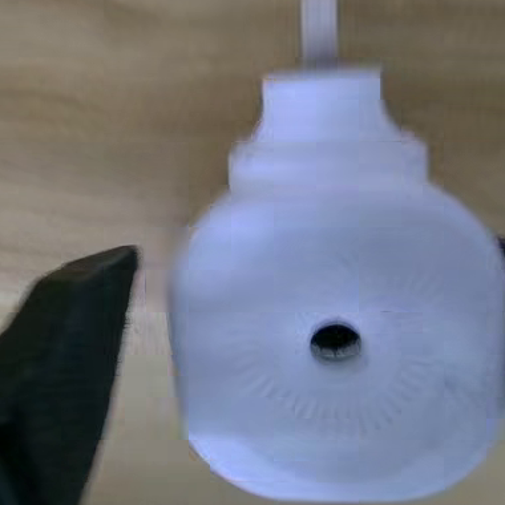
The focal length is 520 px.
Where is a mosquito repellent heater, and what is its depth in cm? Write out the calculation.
Position in the image: (338, 359)
Edges: (189, 239), (495, 239)
Span in the image = 495 - 189 = 306 px
Actual span: about 4.9 cm
Distance from the camera = focal length * actual span / span in the image = 520 * 4.9 / 306 = 8.3 cm
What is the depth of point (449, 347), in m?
0.080
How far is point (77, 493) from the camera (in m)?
0.078
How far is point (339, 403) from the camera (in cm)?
8.3
